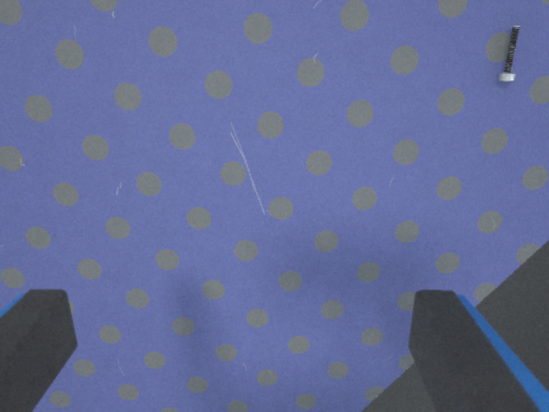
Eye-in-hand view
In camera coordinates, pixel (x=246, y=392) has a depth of 21.3 cm.
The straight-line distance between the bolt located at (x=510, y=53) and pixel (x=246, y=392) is 19.3 cm.
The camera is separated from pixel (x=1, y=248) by 18.4 cm.
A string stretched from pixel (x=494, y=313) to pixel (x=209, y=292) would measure 97.4 cm.
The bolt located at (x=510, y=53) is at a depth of 15.3 cm.
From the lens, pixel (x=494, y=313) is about 96.9 cm away.
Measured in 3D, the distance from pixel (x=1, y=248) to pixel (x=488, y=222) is 21.6 cm.
